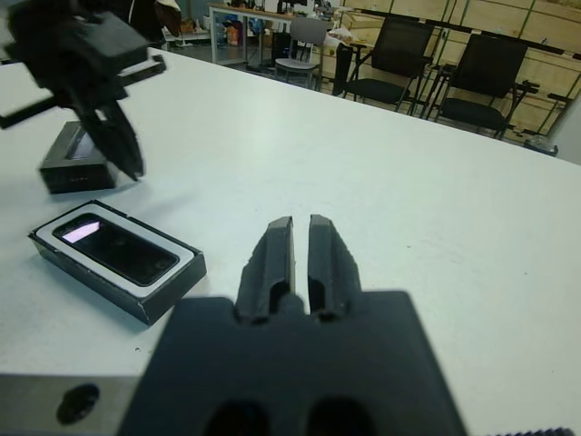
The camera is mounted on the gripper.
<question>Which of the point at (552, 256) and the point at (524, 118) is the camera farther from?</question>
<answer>point at (524, 118)</answer>
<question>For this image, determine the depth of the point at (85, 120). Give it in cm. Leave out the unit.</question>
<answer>21.0</answer>
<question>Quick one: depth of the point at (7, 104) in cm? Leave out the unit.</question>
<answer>37.6</answer>
